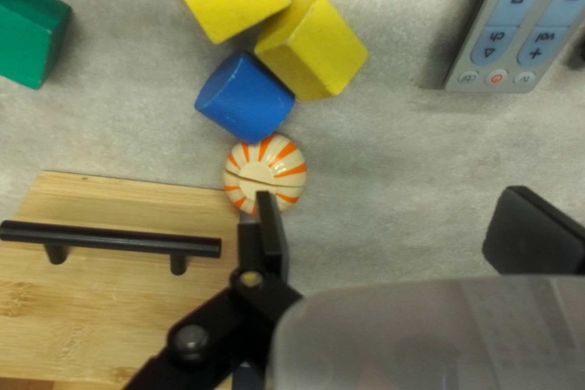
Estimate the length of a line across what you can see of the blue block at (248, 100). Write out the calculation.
Actual size: about 4.8 cm
Endpoints: (212, 73), (280, 123)
Size in the image = sqrt((280 - 212)^2 + (123 - 73)^2) = 84 px
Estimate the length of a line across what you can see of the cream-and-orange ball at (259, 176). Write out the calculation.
Actual size: about 5.3 cm
Endpoints: (224, 186), (306, 165)
Size in the image = sqrt((306 - 224)^2 + (186 - 165)^2) = 85 px
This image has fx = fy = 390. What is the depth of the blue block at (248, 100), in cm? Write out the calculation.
Distance from the camera = focal length * actual size / size in the image = 390 * 4.8 / 84 = 22.3 cm
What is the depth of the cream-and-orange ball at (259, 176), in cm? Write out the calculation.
Distance from the camera = focal length * actual size / size in the image = 390 * 5.3 / 85 = 24.3 cm
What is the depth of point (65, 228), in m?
0.225
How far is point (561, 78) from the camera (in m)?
0.223
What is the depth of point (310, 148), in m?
0.272
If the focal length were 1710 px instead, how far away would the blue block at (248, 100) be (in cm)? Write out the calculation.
Distance from the camera = focal length * actual size / size in the image = 1710 * 4.8 / 84 = 97.7 cm
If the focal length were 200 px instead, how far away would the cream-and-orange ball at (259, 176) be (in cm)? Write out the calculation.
Distance from the camera = focal length * actual size / size in the image = 200 * 5.3 / 85 = 12.5 cm
